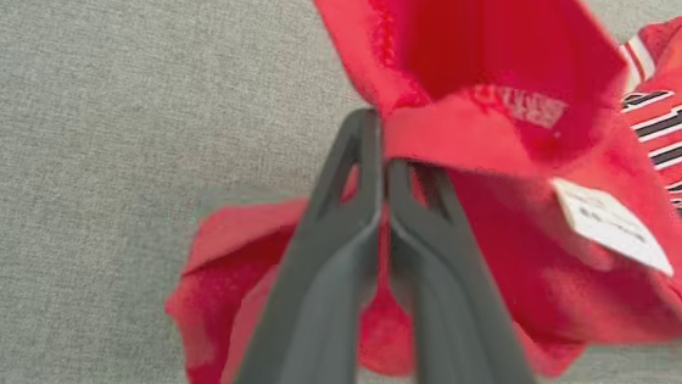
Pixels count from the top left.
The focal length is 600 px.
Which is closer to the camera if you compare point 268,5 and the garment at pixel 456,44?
Between point 268,5 and the garment at pixel 456,44, the one closer to the camera is the garment at pixel 456,44.
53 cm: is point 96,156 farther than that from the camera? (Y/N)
N.
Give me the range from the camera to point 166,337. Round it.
Point 166,337 lies at roughly 24 cm from the camera.
